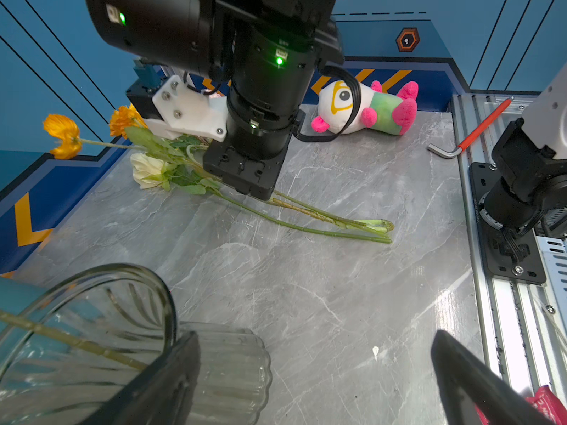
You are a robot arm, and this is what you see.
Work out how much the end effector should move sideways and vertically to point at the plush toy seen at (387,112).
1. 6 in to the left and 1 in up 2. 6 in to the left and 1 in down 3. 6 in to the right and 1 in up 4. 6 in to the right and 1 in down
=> 3
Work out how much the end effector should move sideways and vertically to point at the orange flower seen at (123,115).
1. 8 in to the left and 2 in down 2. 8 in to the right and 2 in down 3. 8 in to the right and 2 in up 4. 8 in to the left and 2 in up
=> 4
